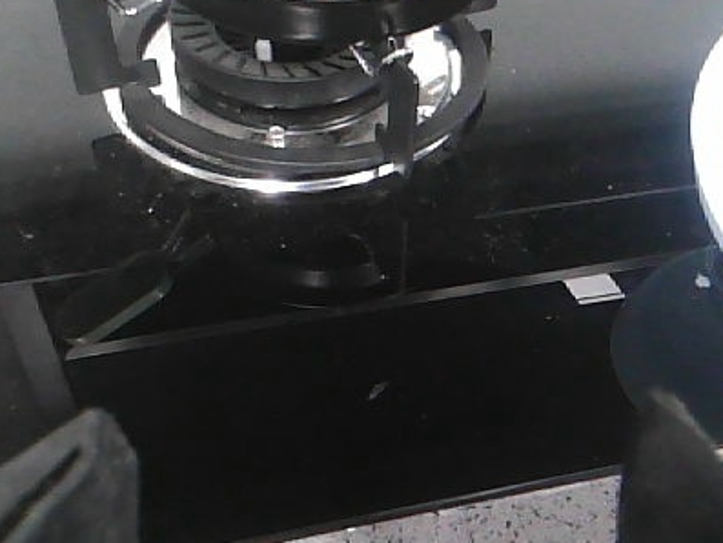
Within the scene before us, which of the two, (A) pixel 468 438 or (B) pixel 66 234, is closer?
(A) pixel 468 438

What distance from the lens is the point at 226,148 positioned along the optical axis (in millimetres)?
382

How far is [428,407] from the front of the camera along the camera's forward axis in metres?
0.31

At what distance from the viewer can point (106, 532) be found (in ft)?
0.32

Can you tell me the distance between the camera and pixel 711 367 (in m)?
0.32

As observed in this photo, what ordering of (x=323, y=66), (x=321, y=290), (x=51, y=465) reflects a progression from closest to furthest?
(x=51, y=465) < (x=321, y=290) < (x=323, y=66)

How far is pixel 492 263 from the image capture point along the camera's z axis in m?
0.36

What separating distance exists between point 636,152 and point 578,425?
0.16 meters

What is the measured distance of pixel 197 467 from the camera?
293 millimetres

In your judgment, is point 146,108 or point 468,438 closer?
point 468,438

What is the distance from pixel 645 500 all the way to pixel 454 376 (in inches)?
8.48

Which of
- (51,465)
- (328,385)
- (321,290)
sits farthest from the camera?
(321,290)

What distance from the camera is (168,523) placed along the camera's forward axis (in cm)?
27.9

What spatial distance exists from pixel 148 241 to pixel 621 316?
19.0cm

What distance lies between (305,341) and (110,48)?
0.16 m

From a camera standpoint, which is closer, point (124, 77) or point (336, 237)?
point (336, 237)

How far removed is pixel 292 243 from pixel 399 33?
9.3 centimetres

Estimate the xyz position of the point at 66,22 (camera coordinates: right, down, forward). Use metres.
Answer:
(-0.121, -0.102, 0.376)

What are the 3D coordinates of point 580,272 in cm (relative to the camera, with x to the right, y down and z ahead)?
(8.8, 0.0, 35.5)

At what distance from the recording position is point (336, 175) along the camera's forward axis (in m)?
0.38

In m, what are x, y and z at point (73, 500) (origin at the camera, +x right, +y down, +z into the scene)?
(-0.028, 0.023, 0.090)

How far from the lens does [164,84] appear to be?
1.350 feet

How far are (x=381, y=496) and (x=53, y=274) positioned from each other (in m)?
0.16
